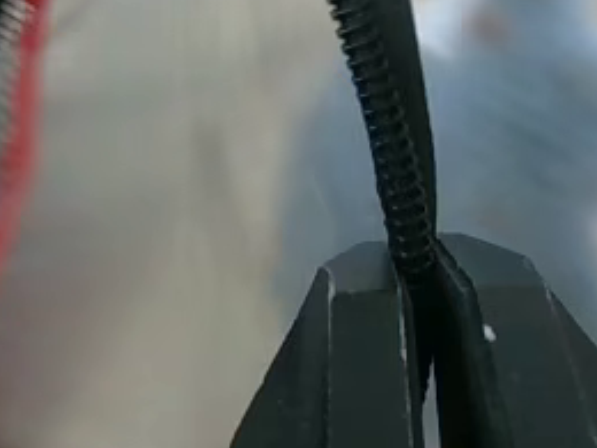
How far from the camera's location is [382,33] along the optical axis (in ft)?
0.274

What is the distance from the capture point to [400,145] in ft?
0.280

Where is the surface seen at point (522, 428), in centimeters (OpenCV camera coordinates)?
(1.6, 1.5, 6.5)

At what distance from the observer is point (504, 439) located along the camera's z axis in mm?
65

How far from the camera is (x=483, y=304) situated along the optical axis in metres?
0.077

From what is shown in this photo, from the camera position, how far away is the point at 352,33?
0.276 feet

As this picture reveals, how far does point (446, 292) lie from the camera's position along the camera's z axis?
0.082 meters

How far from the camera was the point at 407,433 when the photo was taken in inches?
2.63

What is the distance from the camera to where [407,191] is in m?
0.086

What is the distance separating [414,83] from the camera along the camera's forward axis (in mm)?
85
